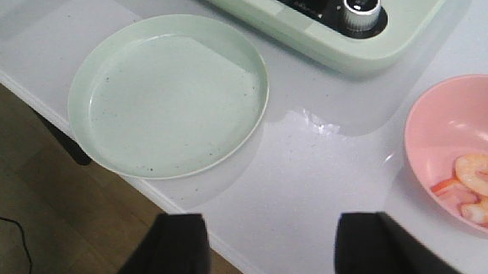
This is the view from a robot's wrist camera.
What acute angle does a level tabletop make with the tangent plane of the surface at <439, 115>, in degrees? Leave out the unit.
59
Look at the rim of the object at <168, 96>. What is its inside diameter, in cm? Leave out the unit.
17.5
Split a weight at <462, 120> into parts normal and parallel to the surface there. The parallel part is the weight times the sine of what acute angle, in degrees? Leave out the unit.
50
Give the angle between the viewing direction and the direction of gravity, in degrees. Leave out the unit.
29
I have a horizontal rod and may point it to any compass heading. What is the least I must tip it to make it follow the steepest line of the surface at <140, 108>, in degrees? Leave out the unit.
1
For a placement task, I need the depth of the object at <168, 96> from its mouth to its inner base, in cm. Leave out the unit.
1.6
